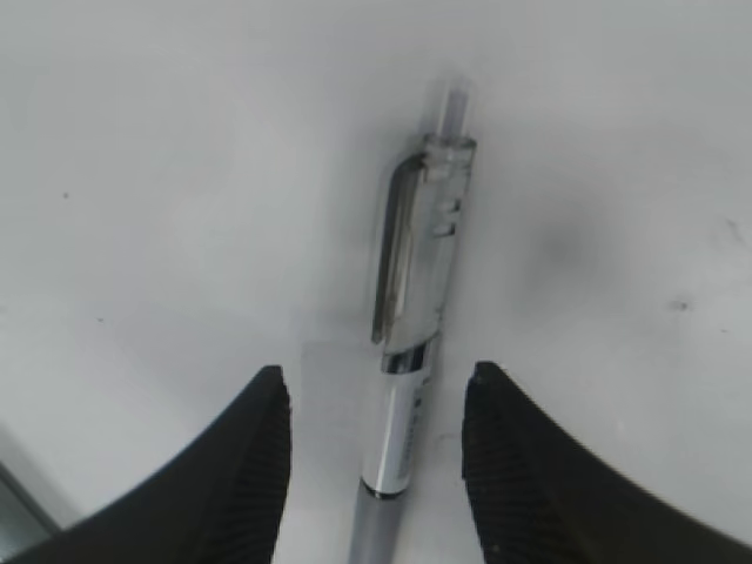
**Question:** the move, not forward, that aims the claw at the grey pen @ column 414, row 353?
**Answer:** Jog 0.9 centimetres right and 0.3 centimetres up.

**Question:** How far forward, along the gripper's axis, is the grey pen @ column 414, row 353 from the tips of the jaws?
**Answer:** About 0.6 centimetres.

